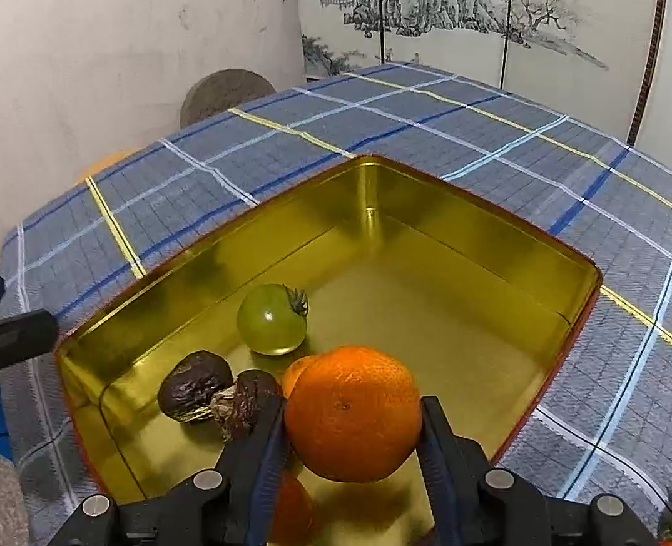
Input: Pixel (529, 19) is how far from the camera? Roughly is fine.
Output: Looks like 30 inches.
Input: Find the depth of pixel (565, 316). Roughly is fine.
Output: 8 inches from the camera.
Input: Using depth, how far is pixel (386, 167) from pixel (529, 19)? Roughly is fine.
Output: It's about 37 inches.
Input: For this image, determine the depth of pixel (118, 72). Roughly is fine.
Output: Its depth is about 47 inches.
